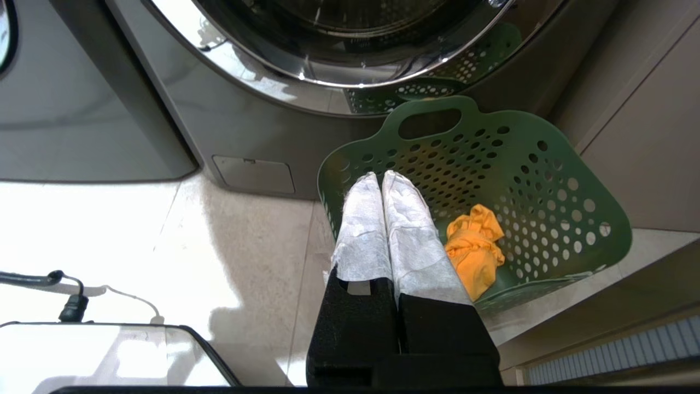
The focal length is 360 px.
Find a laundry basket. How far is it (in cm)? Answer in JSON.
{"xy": [519, 163], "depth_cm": 62.6}
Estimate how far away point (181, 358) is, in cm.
43.8
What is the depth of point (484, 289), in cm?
69.7
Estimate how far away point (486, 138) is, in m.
0.602
